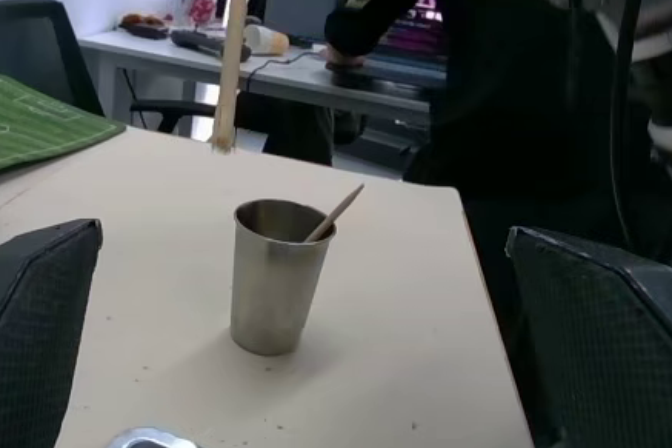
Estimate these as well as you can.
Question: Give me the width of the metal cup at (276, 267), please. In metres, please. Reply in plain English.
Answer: Width-wise, the metal cup at (276, 267) comes in at 0.051 m.

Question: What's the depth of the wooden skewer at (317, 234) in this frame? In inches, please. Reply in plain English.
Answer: The distance between the lens and the wooden skewer at (317, 234) is 14.7 in.

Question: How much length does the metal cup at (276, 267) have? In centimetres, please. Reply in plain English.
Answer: The real-world length of the metal cup at (276, 267) comes to approximately 9.8 cm.

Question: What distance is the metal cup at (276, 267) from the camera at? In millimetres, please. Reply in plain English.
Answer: Seen from the camera, the metal cup at (276, 267) lies at a depth of 363 mm.

